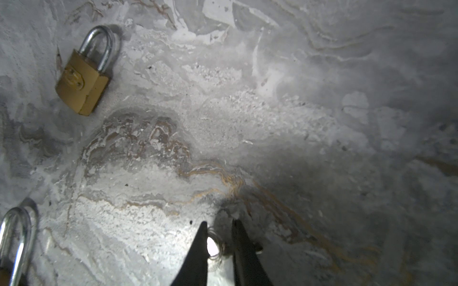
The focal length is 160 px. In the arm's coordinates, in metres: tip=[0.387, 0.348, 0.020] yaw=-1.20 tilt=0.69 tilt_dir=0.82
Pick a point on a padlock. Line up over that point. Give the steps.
Padlock: pixel (83, 80)
Spot straight below the gripper: (223, 225)
Error right in the image ≈ -0.119 m
Error up in the image ≈ 0.103 m
Image right, in the arm's axes = (cos(yaw), sin(yaw)) = (cos(-1.20), sin(-1.20)) = (0.362, -0.932)
Image up, in the arm's axes = (-sin(yaw), cos(yaw)) = (0.932, 0.362)
Move = error right · image right + error up · image up = -0.119 · (0.362, -0.932) + 0.103 · (0.932, 0.362) = (0.053, 0.148) m
Goal = tip + move = (0.387, 0.348) + (0.053, 0.148) = (0.440, 0.496) m
Distance to move = √(0.053² + 0.148²) = 0.157 m
Already lined up (within 0.02 m)? 0.157 ≥ 0.02, so no
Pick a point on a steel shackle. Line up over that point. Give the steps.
Steel shackle: pixel (99, 29)
Spot straight below the gripper: (223, 225)
Error right in the image ≈ -0.109 m
Error up in the image ≈ 0.148 m
Image right, in the arm's axes = (cos(yaw), sin(yaw)) = (cos(-1.20), sin(-1.20)) = (0.362, -0.932)
Image up, in the arm's axes = (-sin(yaw), cos(yaw)) = (0.932, 0.362)
Move = error right · image right + error up · image up = -0.109 · (0.362, -0.932) + 0.148 · (0.932, 0.362) = (0.098, 0.155) m
Goal = tip + move = (0.387, 0.348) + (0.098, 0.155) = (0.485, 0.503) m
Distance to move = √(0.098² + 0.155²) = 0.183 m
Already lined up (within 0.02 m)? 0.183 ≥ 0.02, so no
